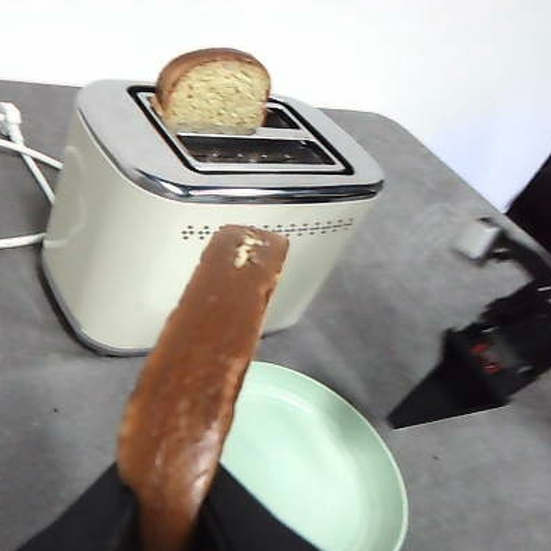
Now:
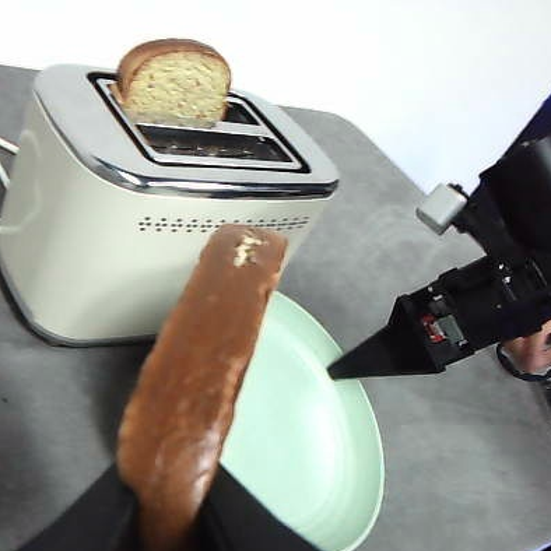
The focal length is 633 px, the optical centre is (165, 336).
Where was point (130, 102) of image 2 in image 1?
[170, 113]
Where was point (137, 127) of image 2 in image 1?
[178, 138]
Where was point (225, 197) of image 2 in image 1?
[268, 203]
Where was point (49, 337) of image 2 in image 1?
[97, 348]
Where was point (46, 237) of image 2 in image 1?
[92, 249]
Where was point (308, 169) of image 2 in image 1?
[351, 171]
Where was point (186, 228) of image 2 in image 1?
hidden
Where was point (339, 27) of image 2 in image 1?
[378, 25]
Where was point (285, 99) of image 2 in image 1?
[326, 102]
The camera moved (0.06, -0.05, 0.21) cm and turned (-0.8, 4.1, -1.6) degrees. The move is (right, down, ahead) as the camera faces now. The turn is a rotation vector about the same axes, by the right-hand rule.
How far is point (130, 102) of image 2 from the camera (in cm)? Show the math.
Same point in image 1: (170, 113)
Lens distortion: small
Without the rotation = (170, 113) rotated by (0.8, -4.1, 1.6) degrees = (131, 102)
Shift in x = 131 - 130 = 1 px, too small to triangulate
Depth ≈ 47.4 cm
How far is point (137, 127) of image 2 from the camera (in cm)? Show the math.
Same point in image 1: (178, 138)
Lens distortion: small
Without the rotation = (178, 138) rotated by (0.8, -4.1, 1.6) degrees = (138, 128)
Shift in x = 138 - 137 = 1 px, too small to triangulate
Depth ≈ 44.9 cm
